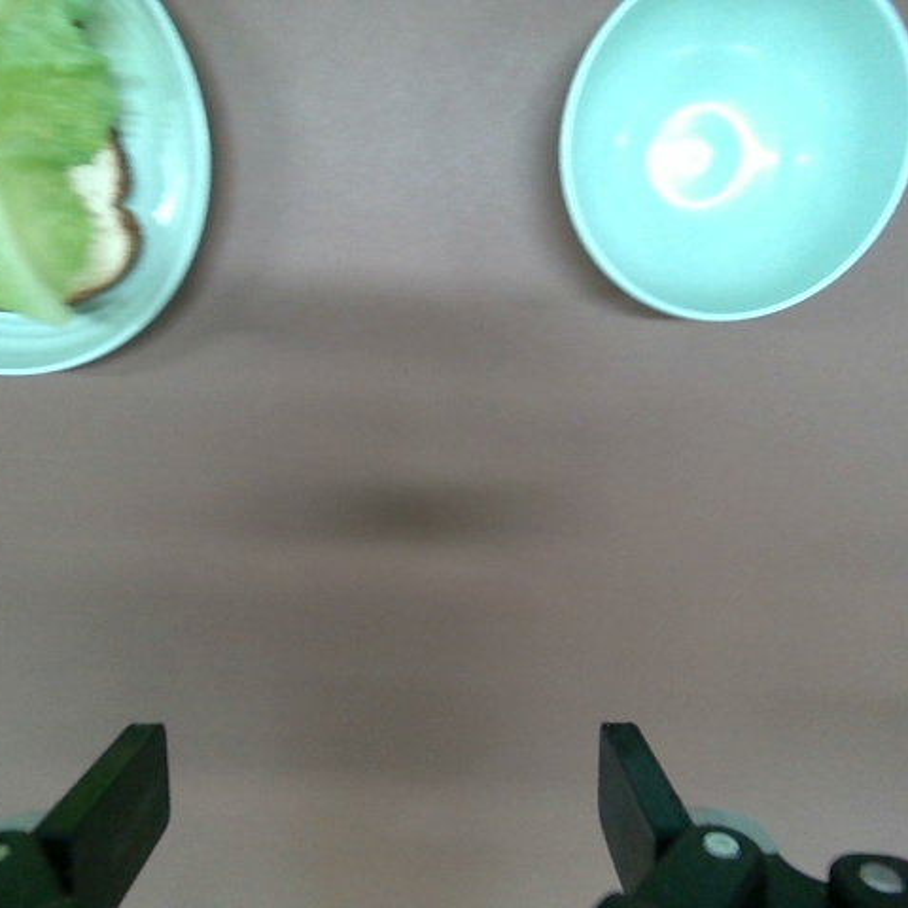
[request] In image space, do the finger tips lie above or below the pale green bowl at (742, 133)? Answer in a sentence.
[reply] In the photo, the finger tips are below the pale green bowl at (742, 133).
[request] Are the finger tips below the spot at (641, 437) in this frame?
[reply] Yes.
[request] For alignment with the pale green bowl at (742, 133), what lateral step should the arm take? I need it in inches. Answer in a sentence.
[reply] The left-right offset of the pale green bowl at (742, 133) with respect to the end effector is 5.7 in right.
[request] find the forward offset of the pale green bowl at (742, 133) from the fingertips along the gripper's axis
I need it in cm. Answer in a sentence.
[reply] The forward offset of the pale green bowl at (742, 133) from the gripper's fingertips along the gripper's axis is 16.8 cm.
